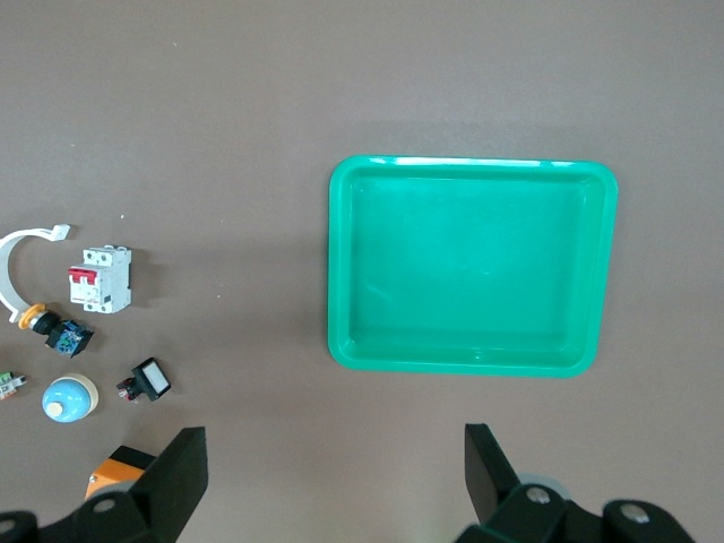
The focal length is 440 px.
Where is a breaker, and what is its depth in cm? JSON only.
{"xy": [102, 279], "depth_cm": 51.2}
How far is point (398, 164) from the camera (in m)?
0.51
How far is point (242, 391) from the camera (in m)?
0.60
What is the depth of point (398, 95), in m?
0.51
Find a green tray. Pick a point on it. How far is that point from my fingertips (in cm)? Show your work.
Where the fingertips would meet: pixel (335, 432), depth ≈ 16.4 cm
Green tray: pixel (468, 263), depth ≈ 54.8 cm
Forward = object depth - fingertip depth = 54.8 - 16.4 = 38.4 cm
Right of the fingertips ≈ 14.1 cm
Down from the fingertips ≈ -7.3 cm
Straight-line distance = √(forward² + right² + down²) = √(38.4² + 14.1² + (-7.3)²) = 41.6 cm
